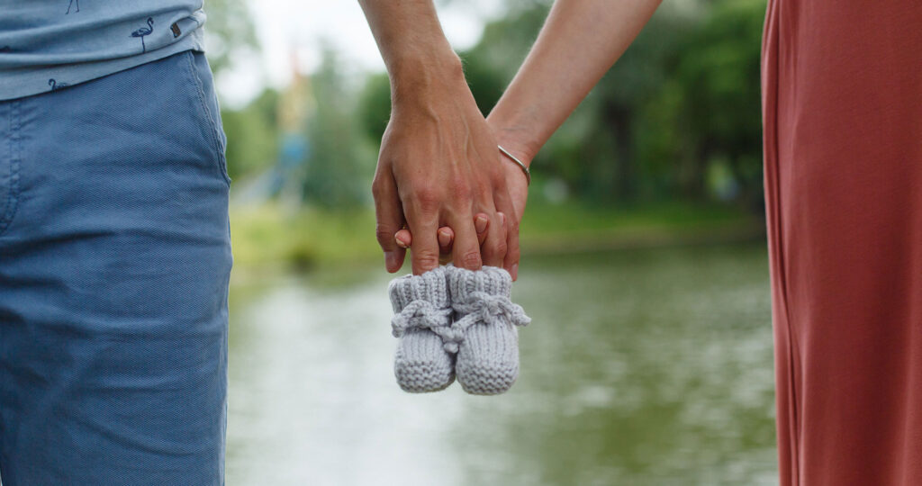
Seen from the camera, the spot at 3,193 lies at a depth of one thousand forty-three millimetres.
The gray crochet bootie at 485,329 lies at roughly one thousand one hundred ninety-seven millimetres from the camera.
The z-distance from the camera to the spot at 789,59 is one thousand one hundred ninety-eight millimetres.
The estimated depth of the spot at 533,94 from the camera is one thousand three hundred twenty-five millimetres.
